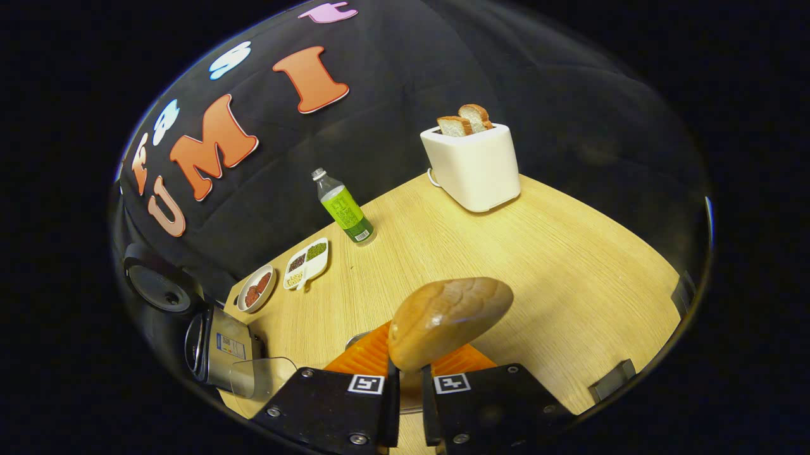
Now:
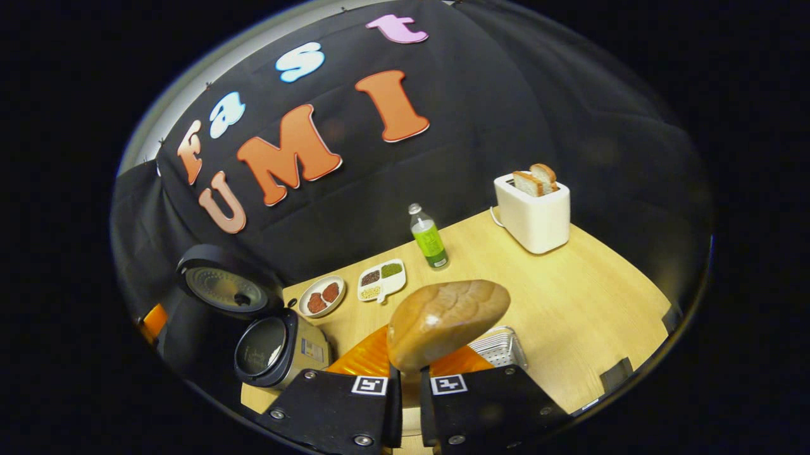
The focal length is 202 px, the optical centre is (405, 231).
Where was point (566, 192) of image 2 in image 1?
[503, 130]
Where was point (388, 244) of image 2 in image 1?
[320, 224]
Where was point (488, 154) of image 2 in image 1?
[419, 113]
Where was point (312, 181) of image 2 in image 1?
[233, 168]
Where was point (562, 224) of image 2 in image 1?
[507, 171]
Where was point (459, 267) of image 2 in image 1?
[387, 239]
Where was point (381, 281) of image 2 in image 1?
[304, 265]
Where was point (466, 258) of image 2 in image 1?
[395, 228]
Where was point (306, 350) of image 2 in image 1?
[223, 346]
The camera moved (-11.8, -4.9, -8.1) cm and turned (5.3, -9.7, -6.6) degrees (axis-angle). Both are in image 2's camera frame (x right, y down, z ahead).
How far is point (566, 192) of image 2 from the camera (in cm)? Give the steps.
In image 1: (503, 130)
Lens distortion: too large to triangulate
Estimated depth ≈ 32.3 cm
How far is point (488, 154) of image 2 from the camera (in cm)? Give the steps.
In image 1: (419, 113)
Lens distortion: too large to triangulate
Estimated depth ≈ 63.0 cm
